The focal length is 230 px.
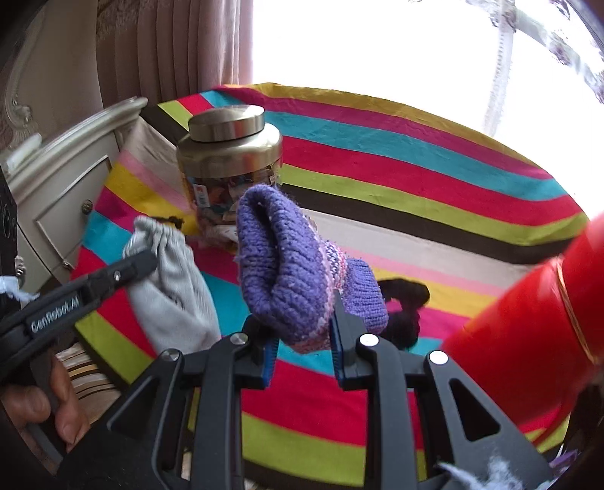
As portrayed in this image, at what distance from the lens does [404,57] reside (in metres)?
0.371

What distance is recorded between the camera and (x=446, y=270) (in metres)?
0.293

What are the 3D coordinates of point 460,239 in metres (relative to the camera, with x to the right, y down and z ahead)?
(0.263, 0.006, 0.333)

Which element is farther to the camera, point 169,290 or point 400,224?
point 400,224

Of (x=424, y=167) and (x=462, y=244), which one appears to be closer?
(x=462, y=244)

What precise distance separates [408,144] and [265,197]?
0.415 m

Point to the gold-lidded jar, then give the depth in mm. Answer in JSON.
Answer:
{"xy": [230, 150], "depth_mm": 221}

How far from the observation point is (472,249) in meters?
0.321

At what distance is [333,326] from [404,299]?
0.526 feet

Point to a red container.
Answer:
(528,317)

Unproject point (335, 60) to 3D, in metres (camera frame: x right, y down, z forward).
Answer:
(0.072, -0.414, 0.431)

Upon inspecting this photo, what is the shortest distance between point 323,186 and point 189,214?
23.5 centimetres

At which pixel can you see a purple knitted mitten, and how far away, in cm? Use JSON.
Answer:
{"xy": [290, 264], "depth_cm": 7.7}

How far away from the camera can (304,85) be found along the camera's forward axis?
1.600 ft

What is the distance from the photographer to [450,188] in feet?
1.222

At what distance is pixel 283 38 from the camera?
424 mm

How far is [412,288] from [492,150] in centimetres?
41.3

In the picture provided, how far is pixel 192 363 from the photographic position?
0.216ft

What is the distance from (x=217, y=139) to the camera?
0.721 feet

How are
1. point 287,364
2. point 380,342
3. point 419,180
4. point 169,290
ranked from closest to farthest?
1. point 380,342
2. point 169,290
3. point 287,364
4. point 419,180

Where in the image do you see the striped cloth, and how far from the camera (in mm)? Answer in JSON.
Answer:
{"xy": [415, 170], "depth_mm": 392}
